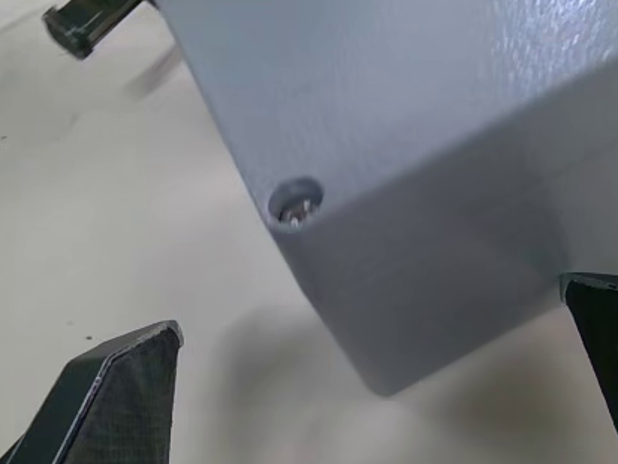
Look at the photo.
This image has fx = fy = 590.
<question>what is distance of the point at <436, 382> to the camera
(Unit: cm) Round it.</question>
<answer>11 cm</answer>
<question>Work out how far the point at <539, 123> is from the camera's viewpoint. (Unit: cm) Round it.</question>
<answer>8 cm</answer>
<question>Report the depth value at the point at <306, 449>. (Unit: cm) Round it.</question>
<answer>11 cm</answer>
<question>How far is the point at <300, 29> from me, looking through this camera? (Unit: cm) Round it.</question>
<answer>10 cm</answer>
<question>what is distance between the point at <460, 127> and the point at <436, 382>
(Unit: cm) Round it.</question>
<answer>6 cm</answer>
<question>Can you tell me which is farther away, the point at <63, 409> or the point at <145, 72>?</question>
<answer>the point at <145, 72></answer>
